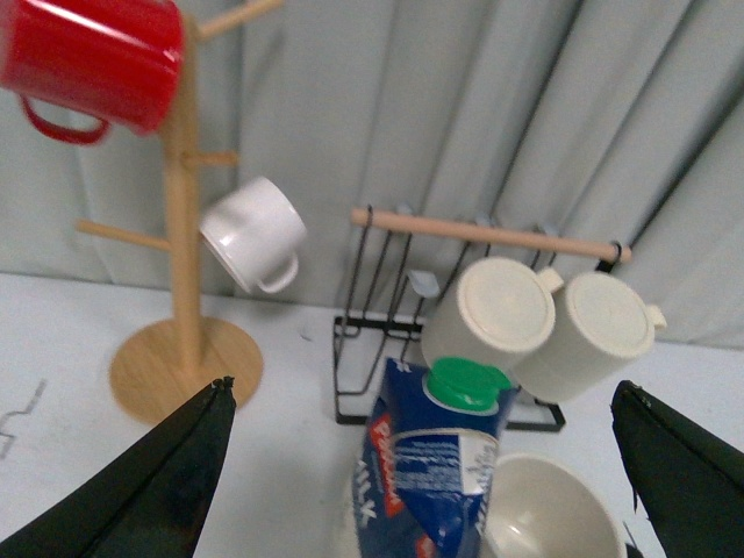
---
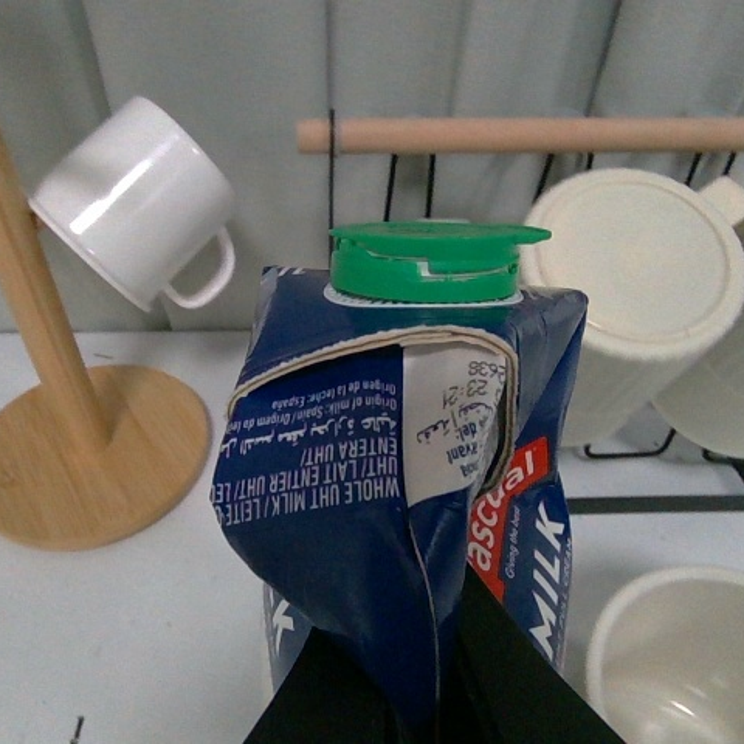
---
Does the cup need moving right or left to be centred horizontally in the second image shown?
Left.
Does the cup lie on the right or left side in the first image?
Left.
